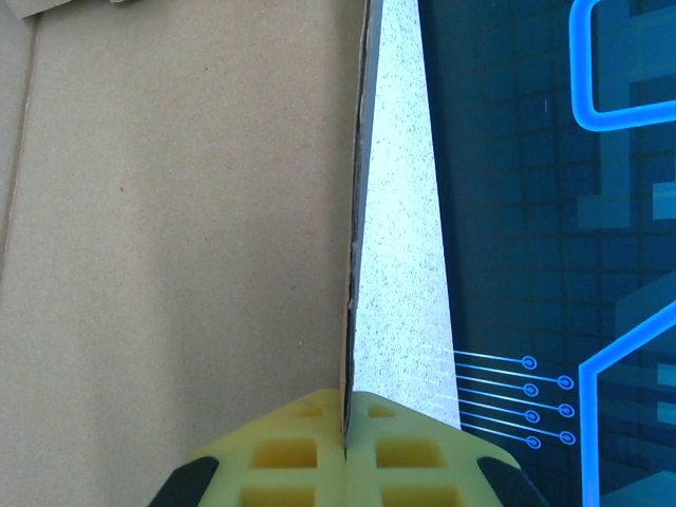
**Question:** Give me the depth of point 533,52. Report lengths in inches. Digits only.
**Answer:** 16.2

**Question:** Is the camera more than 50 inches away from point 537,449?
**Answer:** Nope.

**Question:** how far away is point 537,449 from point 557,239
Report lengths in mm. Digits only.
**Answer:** 274

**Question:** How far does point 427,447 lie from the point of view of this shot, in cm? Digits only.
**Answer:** 7.2

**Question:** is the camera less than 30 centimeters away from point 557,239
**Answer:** Nope.

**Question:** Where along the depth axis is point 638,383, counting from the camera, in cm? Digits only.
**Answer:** 43.2

